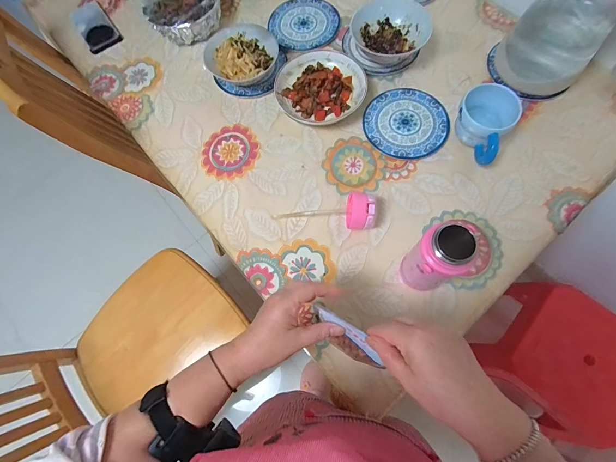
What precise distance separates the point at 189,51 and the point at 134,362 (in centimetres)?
80.0

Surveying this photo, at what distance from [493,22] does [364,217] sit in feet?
1.933

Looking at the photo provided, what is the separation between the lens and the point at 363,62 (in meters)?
0.686

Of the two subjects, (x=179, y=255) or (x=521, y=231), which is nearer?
(x=521, y=231)

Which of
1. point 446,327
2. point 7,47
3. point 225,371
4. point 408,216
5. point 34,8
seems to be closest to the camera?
point 225,371

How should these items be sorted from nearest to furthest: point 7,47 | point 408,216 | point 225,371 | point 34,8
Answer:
point 225,371, point 408,216, point 7,47, point 34,8

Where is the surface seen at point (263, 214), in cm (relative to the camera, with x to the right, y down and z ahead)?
(-8.4, -3.0, 58.0)

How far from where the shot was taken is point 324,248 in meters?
0.551

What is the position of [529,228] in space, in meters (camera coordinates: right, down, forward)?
(0.386, -0.005, 0.540)

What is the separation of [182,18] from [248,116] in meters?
0.275

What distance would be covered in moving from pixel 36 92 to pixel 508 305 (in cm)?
122.2

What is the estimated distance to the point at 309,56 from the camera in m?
0.650

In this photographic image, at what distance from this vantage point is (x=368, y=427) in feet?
1.201

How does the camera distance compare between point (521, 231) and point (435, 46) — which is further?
point (435, 46)

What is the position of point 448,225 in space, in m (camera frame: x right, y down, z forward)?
(0.169, -0.006, 0.373)

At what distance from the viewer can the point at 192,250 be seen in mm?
1429

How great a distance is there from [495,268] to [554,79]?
1.285ft

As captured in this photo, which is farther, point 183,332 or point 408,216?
point 183,332

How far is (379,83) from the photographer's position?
2.174 ft

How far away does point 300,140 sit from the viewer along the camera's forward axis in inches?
24.66

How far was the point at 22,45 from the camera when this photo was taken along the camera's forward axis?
26.96 inches

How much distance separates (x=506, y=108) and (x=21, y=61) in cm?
97.5

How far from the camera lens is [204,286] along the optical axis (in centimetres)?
87.0
